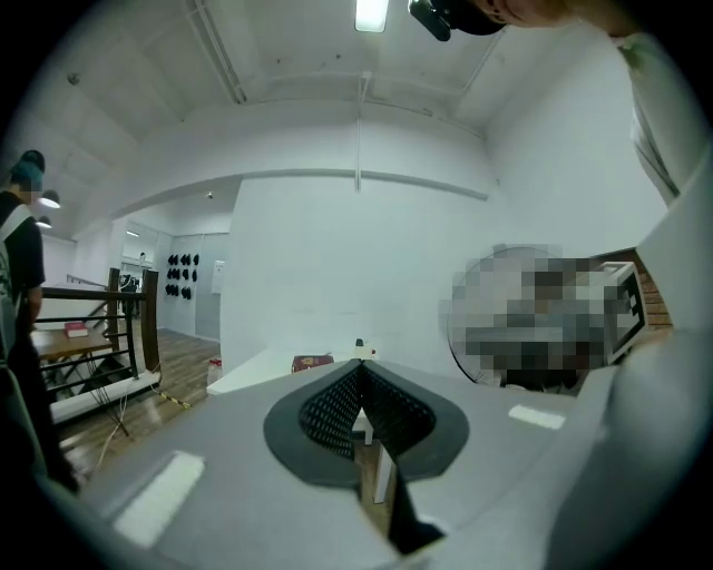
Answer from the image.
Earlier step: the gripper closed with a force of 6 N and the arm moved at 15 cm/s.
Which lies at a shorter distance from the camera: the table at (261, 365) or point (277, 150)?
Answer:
the table at (261, 365)
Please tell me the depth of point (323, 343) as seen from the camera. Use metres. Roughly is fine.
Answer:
1.10 m
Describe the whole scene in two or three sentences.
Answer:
The photo shows a bright indoor space with white walls, a white ceiling and a wood-look floor, seen through a wide fisheye lens. A gripper with dark fingers fills the lower middle, with a white surface holding a dark red item beyond it. On the left, a person in dark clothes stands near a dark railing, and part of the right side is pixelated.
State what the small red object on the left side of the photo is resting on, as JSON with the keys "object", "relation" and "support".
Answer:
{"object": "small red object", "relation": "on", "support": "wooden table"}
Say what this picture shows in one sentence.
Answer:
A fisheye view past a gripper with dark, textured fingers shows a white-walled indoor room with a person standing at the left edge.
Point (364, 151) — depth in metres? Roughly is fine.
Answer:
1.19 m
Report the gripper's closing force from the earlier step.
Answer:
The gripper closed with a force of 6 N.
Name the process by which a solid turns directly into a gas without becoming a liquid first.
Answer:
The process is called sublimation.
